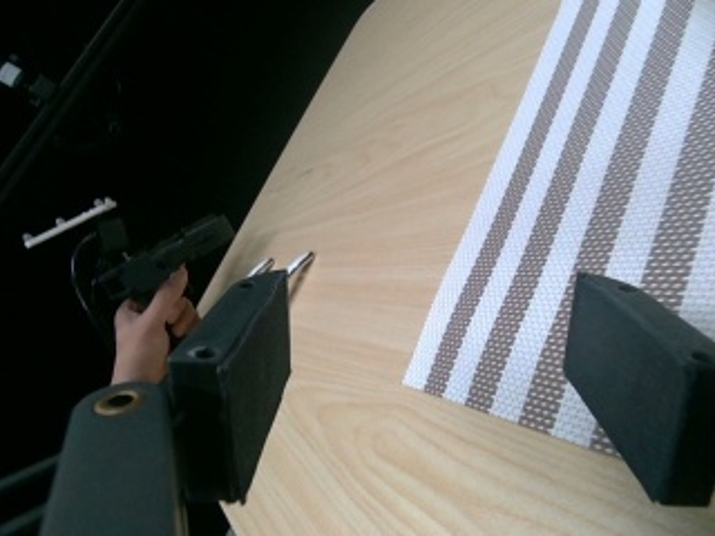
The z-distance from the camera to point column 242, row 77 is 1.245 m.
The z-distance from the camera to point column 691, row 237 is 0.111 m.
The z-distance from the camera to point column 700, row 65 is 0.134 m.
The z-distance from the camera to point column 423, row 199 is 0.239 m.
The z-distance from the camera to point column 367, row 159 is 0.344 m.
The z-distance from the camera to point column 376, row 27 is 0.566 m.
